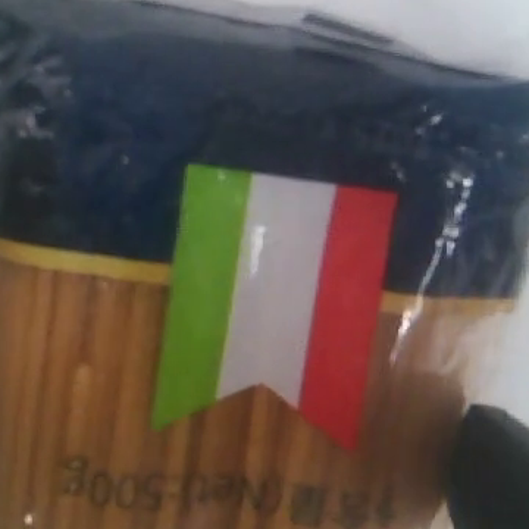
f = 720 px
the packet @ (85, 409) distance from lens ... 10 cm
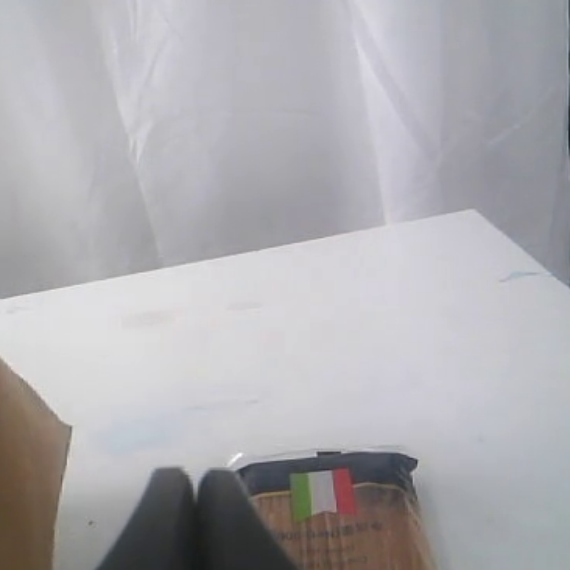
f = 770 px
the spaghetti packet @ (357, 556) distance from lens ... 32 cm
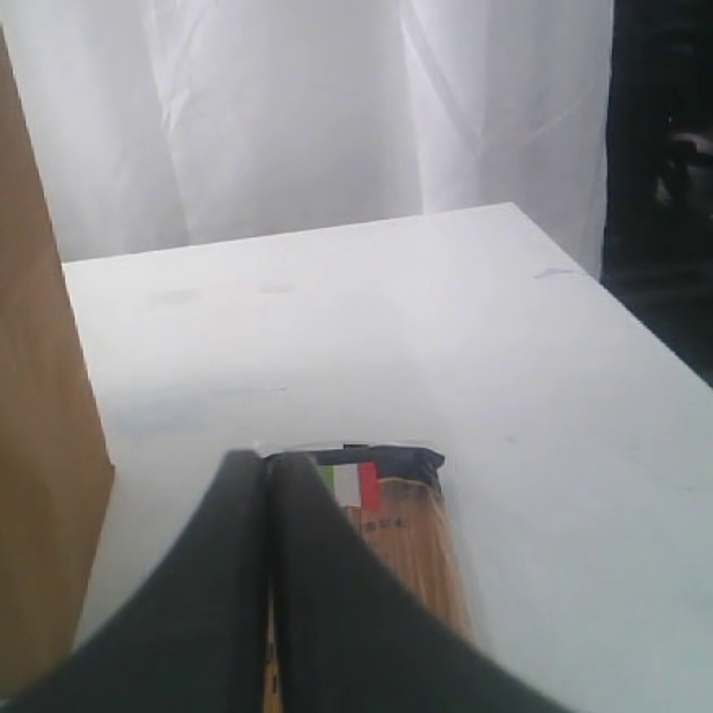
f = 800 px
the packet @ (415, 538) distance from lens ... 34 cm
